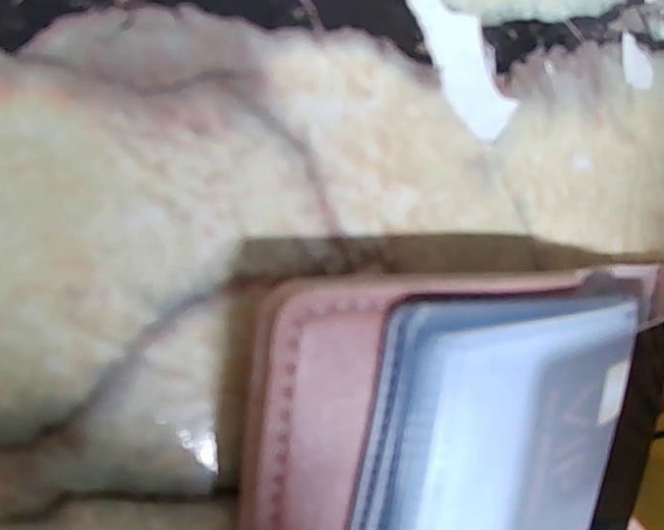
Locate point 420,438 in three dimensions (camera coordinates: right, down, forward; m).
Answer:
(0.011, 0.021, 0.079)

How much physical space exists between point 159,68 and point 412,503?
0.197 ft

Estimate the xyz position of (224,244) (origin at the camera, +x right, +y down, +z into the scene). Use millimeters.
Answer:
(-12, -2, 72)

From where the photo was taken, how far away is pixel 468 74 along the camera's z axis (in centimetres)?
9.1

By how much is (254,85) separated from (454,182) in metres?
0.035

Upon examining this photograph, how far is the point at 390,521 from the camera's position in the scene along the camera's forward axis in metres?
0.081

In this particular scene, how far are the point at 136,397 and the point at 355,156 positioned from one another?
3.9cm

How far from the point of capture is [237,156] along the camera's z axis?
0.071 meters

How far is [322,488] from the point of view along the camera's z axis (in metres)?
0.078

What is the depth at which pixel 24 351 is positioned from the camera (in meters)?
0.060

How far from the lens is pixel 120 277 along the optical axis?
6.5 centimetres

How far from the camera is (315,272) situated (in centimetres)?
8.0

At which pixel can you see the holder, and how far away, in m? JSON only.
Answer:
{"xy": [294, 430], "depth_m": 0.075}

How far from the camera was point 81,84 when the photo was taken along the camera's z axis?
0.194 feet

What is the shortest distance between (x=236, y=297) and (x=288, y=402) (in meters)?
0.013

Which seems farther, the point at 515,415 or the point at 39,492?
the point at 515,415

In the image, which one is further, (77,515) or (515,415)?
(515,415)
